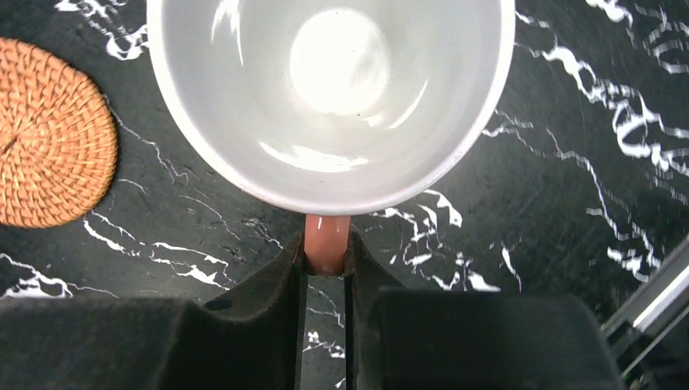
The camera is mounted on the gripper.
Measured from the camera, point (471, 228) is 21.2 cm away.
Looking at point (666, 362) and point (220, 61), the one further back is point (666, 362).
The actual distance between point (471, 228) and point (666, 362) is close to 16.2 cm.
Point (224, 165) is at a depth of 8.7 cm.
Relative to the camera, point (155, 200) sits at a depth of 19.9 cm.
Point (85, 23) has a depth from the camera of 17.6 cm.
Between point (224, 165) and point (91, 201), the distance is 15.2 cm.
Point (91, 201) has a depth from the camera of 19.2 cm.
